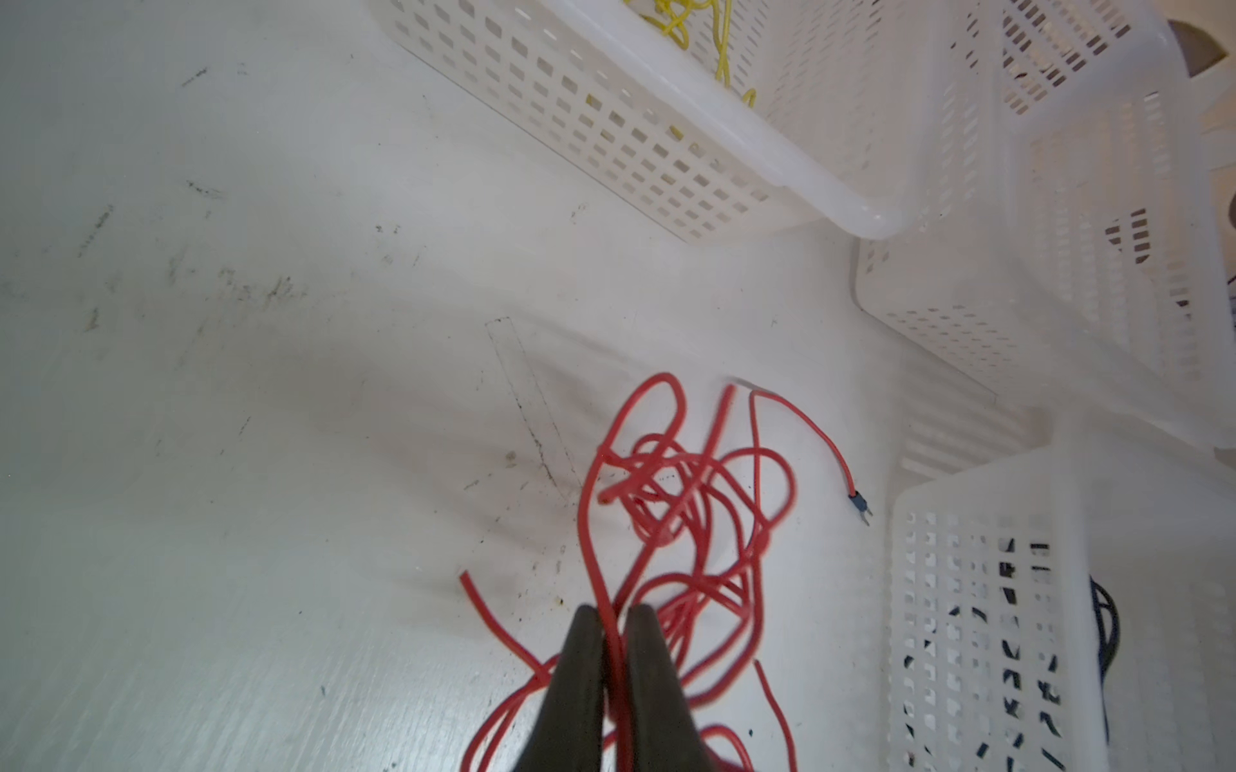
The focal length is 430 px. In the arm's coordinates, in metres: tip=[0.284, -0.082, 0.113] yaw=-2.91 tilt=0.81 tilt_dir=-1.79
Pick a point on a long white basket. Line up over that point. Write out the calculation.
Long white basket: pixel (852, 78)
Where the gripper would land: (510, 569)
Error right in the picture ≈ 0.142 m
Error up in the picture ≈ 0.222 m
Picture right, in the arm's axes = (cos(yaw), sin(yaw)) = (cos(-2.91), sin(-2.91)) = (-0.973, -0.230)
Picture up, in the arm's axes = (-sin(yaw), cos(yaw)) = (0.230, -0.973)
Move = error right · picture right + error up · picture up = 0.142 · (-0.973, -0.230) + 0.222 · (0.230, -0.973) = (-0.087, -0.249) m
Goal = tip + move = (0.284, -0.082) + (-0.087, -0.249) = (0.197, -0.331) m
Length of the move = √((-0.087)² + (-0.249)²) = 0.264 m
Lined up before moving (within 0.02 m)? 0.264 ≥ 0.02, so no
